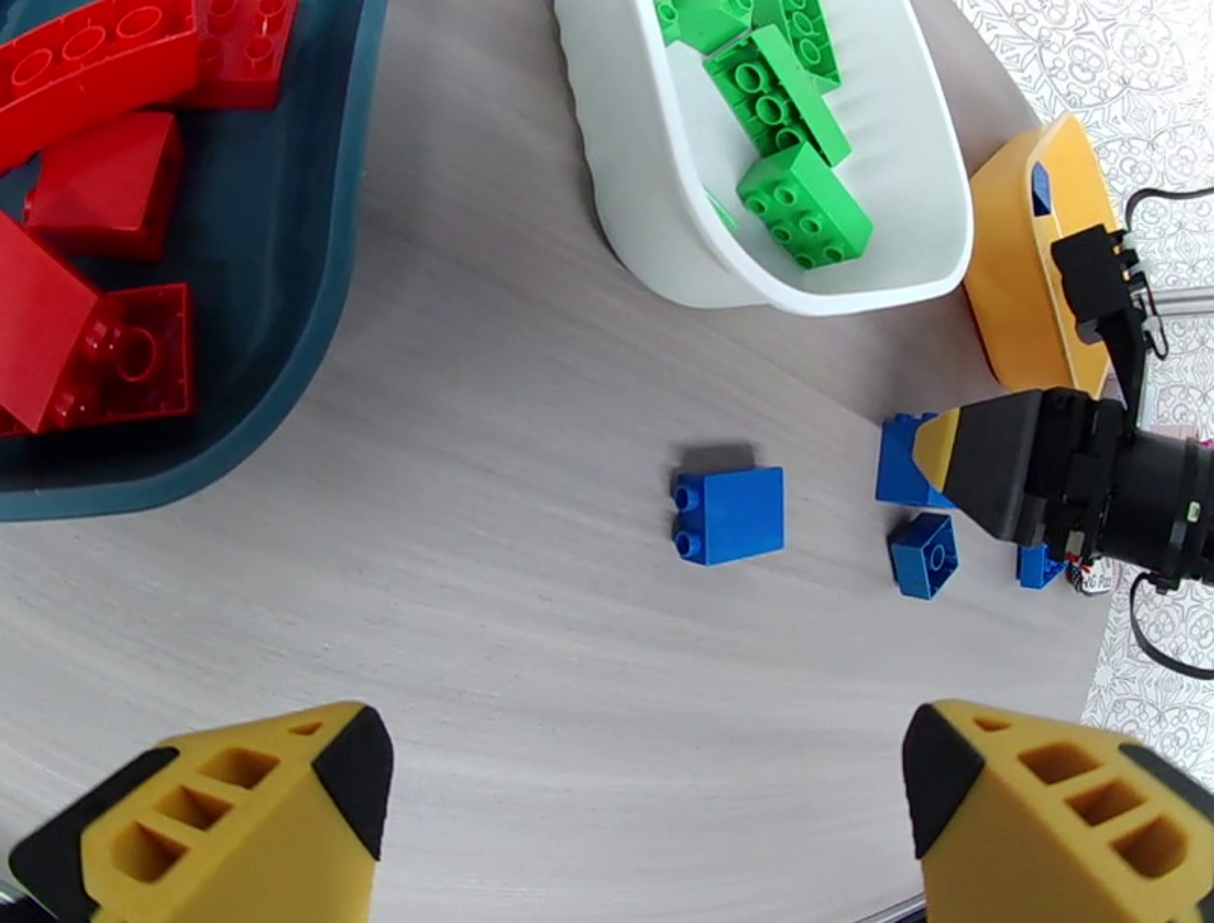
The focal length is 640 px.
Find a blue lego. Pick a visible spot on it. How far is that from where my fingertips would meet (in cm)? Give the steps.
Where the fingertips would meet: pixel (641, 761), depth ≈ 9.0 cm
Blue lego: pixel (730, 510), depth ≈ 22.6 cm
Forward = object depth - fingertip depth = 22.6 - 9.0 = 13.6 cm
Right of the fingertips ≈ 3.5 cm
Down from the fingertips ≈ -2.6 cm
Total distance = √(forward² + right² + down²) = √(13.6² + 3.5² + (-2.6)²) = 14.3 cm
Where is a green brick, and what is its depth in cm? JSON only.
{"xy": [815, 219], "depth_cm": 22.7}
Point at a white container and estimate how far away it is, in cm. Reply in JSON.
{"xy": [663, 135], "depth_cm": 15.1}
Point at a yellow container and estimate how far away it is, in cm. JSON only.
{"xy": [1014, 283], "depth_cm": 29.7}
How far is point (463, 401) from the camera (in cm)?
18.9
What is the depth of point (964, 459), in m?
0.233
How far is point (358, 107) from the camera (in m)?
0.109
